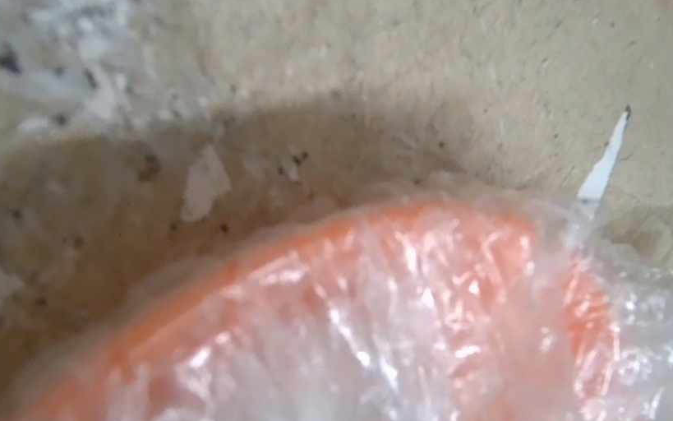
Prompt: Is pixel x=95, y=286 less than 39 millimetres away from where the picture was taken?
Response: no

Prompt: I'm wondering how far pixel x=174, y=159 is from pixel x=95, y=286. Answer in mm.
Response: about 16 millimetres

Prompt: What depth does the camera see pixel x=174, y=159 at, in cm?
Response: about 6.9 centimetres

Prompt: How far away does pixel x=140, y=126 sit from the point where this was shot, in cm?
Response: about 6.7 centimetres

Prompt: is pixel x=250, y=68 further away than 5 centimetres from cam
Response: yes

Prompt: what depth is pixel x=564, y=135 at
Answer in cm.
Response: about 11.8 centimetres

